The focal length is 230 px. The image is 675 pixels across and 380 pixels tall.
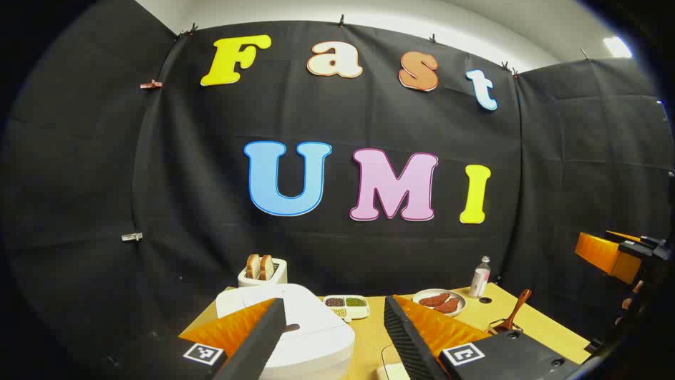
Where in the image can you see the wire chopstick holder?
(506, 325)

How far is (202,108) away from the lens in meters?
0.786

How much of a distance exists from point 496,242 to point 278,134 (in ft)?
3.655

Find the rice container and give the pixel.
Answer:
(396, 378)

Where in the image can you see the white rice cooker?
[303, 342]

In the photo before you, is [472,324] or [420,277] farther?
[420,277]

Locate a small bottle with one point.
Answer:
(479, 276)

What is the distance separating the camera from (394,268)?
85.6 centimetres

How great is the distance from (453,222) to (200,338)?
3.204 feet

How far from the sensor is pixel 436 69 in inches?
34.97

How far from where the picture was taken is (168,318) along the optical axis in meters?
0.651

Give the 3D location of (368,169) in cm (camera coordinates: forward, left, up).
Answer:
(85.1, -11.6, 8.9)

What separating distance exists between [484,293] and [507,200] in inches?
19.83

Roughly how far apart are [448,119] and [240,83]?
0.903 meters

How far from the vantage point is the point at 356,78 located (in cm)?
85.0

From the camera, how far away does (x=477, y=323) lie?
0.521 metres

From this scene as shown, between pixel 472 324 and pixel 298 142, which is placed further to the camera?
pixel 298 142

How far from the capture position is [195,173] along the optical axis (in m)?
0.776

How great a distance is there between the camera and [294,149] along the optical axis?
0.832 metres

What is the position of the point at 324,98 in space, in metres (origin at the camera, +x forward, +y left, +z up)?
(0.839, 0.049, 0.412)
